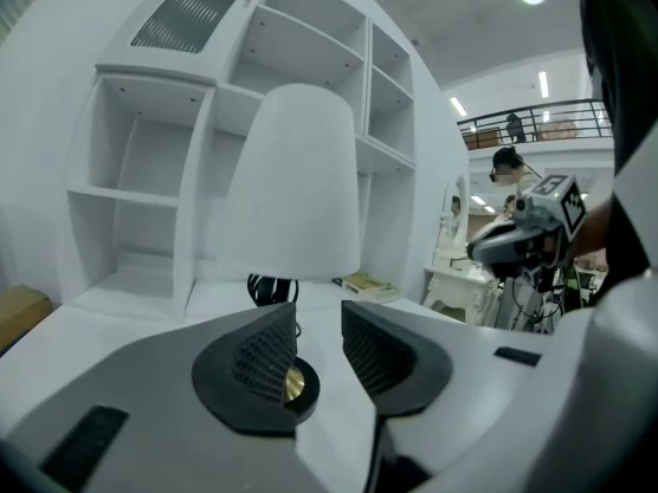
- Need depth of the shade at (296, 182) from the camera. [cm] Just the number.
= 12.9
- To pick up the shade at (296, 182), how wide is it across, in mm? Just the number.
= 111
